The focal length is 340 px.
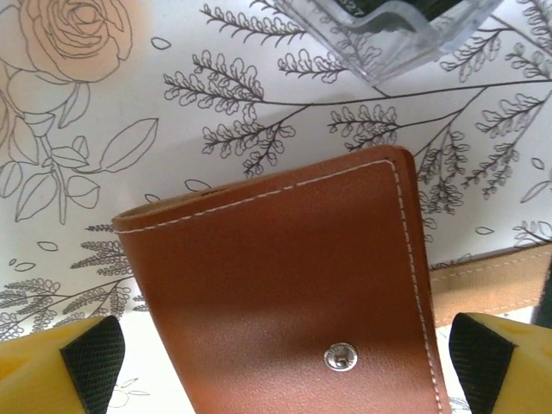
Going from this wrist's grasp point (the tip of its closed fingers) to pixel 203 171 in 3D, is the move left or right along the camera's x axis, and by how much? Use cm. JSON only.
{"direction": "left", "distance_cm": 2.3}

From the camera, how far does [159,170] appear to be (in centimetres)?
9.2

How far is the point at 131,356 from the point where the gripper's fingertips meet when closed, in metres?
0.055

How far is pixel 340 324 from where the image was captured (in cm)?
8.6

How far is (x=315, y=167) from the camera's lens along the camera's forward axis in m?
0.076

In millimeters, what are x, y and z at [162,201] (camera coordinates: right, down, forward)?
(-32, -2, 93)

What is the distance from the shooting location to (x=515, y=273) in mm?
106

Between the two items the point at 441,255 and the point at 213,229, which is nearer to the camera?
the point at 213,229

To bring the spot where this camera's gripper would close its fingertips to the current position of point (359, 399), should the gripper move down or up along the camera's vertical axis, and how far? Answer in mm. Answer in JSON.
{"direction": "down", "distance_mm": 20}

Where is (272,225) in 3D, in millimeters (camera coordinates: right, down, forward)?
(-1, 4, 78)

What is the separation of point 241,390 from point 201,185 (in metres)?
0.058

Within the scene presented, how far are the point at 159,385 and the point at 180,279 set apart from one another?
0.183 ft

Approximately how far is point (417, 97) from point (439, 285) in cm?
5.8

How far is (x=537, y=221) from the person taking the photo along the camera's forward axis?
10.2 cm

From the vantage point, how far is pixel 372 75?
0.088 meters

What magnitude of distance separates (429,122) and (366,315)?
0.180ft

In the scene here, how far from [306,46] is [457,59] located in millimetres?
40

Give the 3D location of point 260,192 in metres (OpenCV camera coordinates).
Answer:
(-0.004, -0.003, 0.076)

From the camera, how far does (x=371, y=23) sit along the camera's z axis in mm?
84

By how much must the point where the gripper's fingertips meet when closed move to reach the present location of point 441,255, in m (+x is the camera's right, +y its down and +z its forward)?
(0.049, -0.019, 0.010)

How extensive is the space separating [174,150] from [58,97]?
32 mm

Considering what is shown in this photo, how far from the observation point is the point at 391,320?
8.6 cm

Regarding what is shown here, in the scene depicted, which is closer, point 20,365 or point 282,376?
point 20,365

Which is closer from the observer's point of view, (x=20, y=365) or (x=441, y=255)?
(x=20, y=365)

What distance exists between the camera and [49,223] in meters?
0.095
